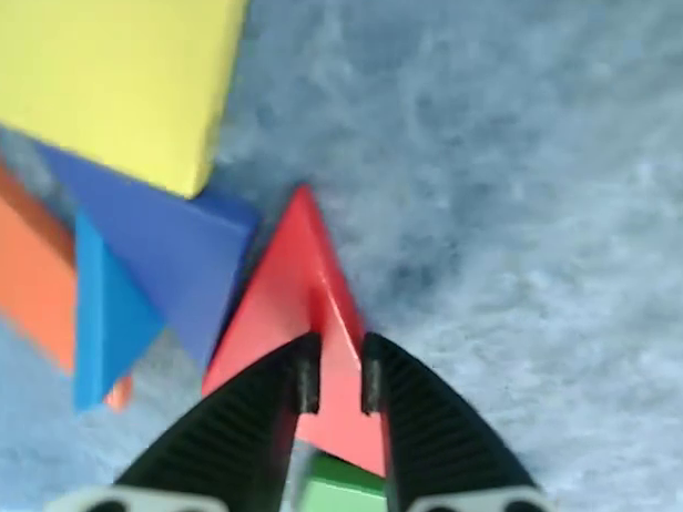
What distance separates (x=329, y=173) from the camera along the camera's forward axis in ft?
0.30

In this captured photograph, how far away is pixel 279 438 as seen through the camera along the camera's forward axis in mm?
96

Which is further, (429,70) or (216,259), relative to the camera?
(216,259)

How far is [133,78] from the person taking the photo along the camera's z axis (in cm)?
8.5

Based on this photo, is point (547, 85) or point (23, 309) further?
point (23, 309)

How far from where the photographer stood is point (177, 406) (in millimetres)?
149

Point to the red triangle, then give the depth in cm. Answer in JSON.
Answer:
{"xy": [306, 264], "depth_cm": 10.1}

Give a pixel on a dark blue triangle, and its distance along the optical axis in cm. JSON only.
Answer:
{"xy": [171, 268], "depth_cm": 10.8}

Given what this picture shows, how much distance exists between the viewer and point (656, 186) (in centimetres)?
8.1

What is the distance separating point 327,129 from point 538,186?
3.8 cm

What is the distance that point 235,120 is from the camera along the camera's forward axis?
0.09 m

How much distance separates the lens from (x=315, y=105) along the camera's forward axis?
0.09 meters

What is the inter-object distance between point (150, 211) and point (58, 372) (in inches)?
3.31

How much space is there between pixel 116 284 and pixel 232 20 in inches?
2.45

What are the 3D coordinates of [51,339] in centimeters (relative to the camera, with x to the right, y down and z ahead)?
(-7.1, 2.1, 12.5)

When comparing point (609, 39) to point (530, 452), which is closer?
point (609, 39)

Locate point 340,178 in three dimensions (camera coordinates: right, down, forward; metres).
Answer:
(0.000, -0.014, 0.093)

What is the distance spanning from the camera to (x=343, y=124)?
87 mm

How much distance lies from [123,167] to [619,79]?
85mm
